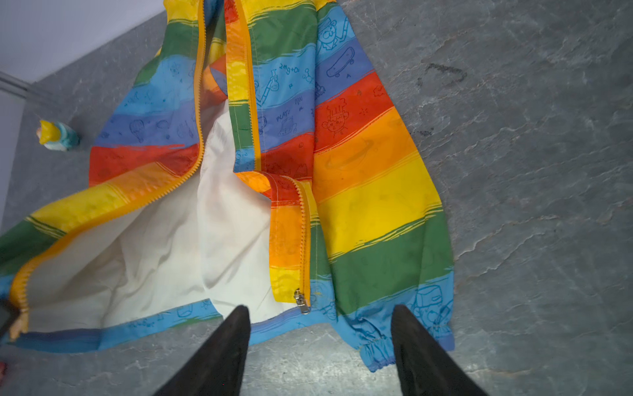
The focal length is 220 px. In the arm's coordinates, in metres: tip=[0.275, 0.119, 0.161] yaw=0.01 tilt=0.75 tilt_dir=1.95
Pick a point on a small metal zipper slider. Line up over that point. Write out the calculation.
Small metal zipper slider: pixel (300, 297)
Spot straight below the gripper: (363, 275)
Error right in the image: about -0.049 m
Error up in the image: about -0.015 m
Image right, in the arm's axes = (cos(yaw), sin(yaw)) = (cos(0.01), sin(0.01)) = (1.000, 0.010)
Image up, in the arm's axes = (-sin(yaw), cos(yaw)) = (-0.010, 1.000)
Move = error right * image right + error up * image up = -0.049 * (1.000, 0.010) + (-0.015) * (-0.010, 1.000) = (-0.049, -0.015) m
New position = tip + move = (0.275, 0.119) + (-0.049, -0.015) = (0.226, 0.104) m
Distance to move = sqrt((-0.049)^2 + (-0.015)^2) = 0.051 m
Lined up to begin with (within 0.02 m)? 0.051 >= 0.02, so no
